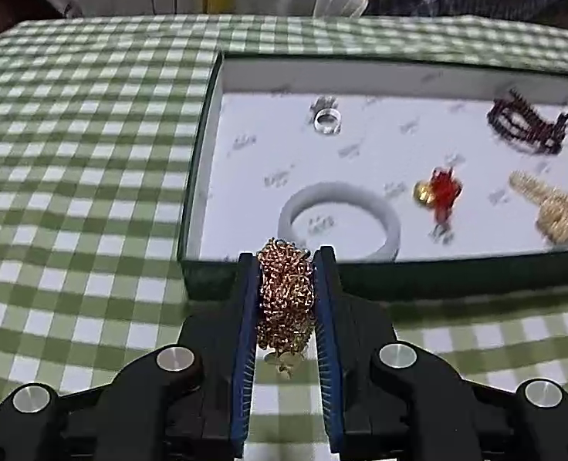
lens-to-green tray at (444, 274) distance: 223 millimeters
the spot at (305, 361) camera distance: 218 millimeters
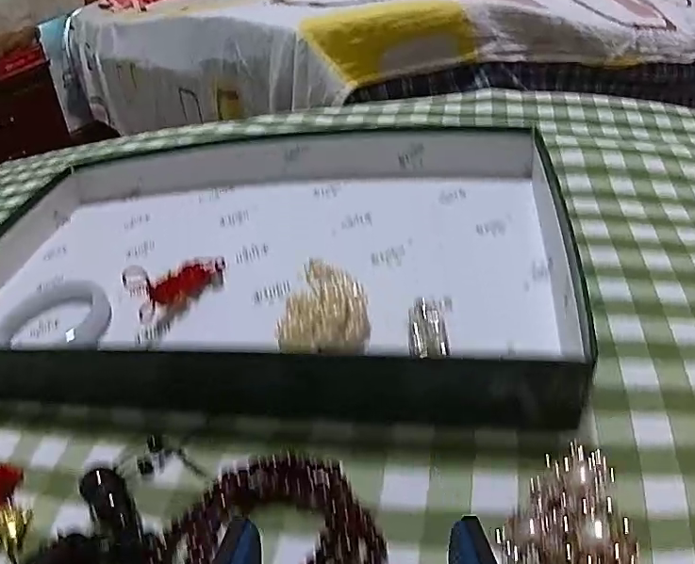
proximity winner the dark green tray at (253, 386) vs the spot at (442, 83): the dark green tray at (253, 386)
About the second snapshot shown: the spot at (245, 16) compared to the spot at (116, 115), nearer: the spot at (245, 16)
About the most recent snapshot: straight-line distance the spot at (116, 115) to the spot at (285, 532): 1674 millimeters
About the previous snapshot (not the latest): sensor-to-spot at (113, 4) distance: 986 millimeters
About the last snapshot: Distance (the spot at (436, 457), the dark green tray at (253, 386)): 67 millimeters
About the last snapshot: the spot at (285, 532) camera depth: 167 millimeters
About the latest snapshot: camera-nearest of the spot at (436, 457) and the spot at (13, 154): the spot at (436, 457)
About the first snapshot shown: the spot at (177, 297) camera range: 239 millimeters
